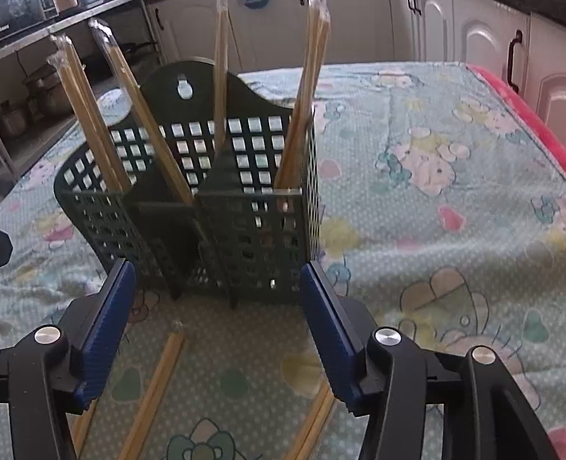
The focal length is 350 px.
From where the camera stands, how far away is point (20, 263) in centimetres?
30.6

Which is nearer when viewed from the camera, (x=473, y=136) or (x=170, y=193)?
(x=170, y=193)

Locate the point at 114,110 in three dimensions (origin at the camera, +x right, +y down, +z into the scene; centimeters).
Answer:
(-31.7, -22.4, 57.8)

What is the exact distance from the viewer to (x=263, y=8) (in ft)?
4.716

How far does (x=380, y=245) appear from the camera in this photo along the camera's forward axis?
280mm

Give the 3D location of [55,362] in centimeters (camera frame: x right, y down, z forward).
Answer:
(-5.1, 3.4, 6.5)

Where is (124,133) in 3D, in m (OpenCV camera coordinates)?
(-0.125, -0.076, 0.248)

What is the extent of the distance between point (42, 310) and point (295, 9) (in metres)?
1.655

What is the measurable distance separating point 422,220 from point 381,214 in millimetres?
38

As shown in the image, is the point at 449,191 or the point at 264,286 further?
the point at 449,191

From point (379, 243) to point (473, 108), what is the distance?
0.974ft

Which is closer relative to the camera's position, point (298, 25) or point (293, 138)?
point (293, 138)

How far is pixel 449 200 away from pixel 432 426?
8.07 inches

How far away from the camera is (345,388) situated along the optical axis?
0.079 metres

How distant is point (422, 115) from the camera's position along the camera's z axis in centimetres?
42.2

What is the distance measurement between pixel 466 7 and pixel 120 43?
172.7cm

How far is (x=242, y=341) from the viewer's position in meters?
0.233

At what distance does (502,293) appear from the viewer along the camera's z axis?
22.4 centimetres

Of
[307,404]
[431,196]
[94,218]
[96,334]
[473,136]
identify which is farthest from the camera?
[473,136]

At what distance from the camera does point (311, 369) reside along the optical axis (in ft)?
0.699

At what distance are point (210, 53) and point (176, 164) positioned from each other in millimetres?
1662

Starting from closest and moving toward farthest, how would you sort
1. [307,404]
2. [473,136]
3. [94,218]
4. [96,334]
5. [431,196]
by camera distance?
[96,334], [307,404], [94,218], [431,196], [473,136]

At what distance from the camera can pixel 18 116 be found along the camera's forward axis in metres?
0.962
